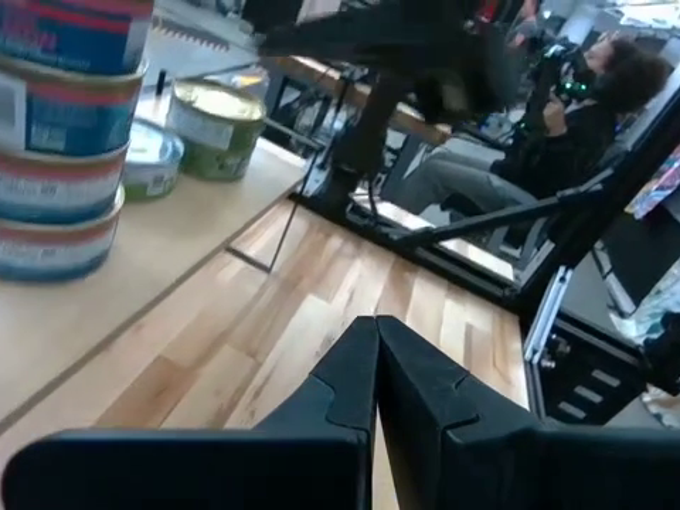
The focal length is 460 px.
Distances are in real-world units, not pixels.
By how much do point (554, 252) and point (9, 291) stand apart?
0.654 meters

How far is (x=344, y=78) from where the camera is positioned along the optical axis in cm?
166.8

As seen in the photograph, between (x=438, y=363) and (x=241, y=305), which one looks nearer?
(x=438, y=363)

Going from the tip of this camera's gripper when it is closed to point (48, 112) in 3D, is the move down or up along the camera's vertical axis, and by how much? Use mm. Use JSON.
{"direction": "up", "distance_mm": 83}

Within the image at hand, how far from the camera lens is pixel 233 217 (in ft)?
1.254

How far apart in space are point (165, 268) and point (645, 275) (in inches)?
139.13

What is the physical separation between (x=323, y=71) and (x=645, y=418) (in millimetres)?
2155

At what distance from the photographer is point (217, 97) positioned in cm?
40.8

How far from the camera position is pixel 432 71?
8.59 inches

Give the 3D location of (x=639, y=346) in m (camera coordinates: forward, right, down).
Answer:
(0.758, 0.498, 0.152)

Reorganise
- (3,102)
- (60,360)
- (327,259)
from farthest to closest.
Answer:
(327,259) > (60,360) > (3,102)

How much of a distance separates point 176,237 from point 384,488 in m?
0.272

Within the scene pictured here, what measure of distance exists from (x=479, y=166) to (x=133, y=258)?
75.85 inches

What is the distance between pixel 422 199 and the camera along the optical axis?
85.42 inches

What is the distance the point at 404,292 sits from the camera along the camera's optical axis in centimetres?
65.9

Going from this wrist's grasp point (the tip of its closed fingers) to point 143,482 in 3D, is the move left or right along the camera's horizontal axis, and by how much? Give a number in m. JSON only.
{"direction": "left", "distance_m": 0.024}

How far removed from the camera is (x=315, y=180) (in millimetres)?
788

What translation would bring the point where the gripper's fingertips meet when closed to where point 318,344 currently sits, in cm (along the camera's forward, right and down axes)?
(39.5, -3.4, 7.9)

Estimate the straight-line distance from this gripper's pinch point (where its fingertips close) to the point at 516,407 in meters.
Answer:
0.049

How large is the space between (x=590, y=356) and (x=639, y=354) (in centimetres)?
9.3

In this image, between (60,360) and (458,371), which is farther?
(60,360)

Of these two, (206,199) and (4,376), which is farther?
(206,199)

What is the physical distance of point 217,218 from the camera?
1.218 feet

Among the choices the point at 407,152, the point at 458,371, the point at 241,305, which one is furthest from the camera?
the point at 407,152

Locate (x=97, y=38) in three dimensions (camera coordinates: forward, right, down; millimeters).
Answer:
(195, -104, -93)

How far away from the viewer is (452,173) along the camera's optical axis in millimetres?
2083

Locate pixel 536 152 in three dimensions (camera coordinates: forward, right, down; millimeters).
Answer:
(1848, 790, -414)
